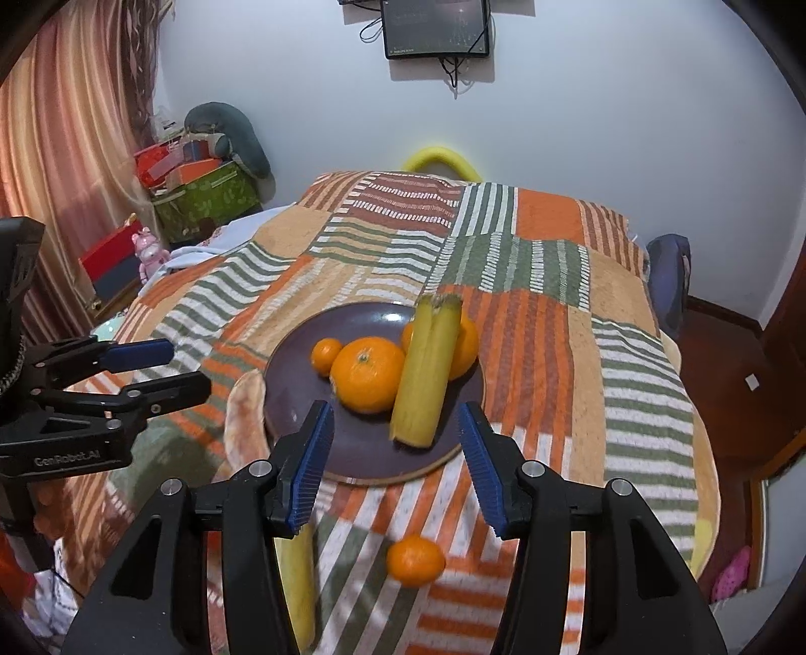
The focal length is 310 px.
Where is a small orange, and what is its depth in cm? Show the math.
Location: (323, 355)
Edge pixels: (316, 370), (332, 338)
Apparent size = sqrt((332 - 316)^2 + (370 - 338)^2) = 36 px
True size: about 3.2 cm
Distance from the camera = focal length * true size / apparent size = 310 * 3.2 / 36 = 27.6 cm
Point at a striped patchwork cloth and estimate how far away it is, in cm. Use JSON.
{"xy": [583, 383], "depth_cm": 25.6}
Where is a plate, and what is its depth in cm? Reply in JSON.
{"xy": [365, 456], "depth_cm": 22.4}
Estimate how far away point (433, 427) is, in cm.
21.3
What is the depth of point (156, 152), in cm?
111.7
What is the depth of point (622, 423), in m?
0.218
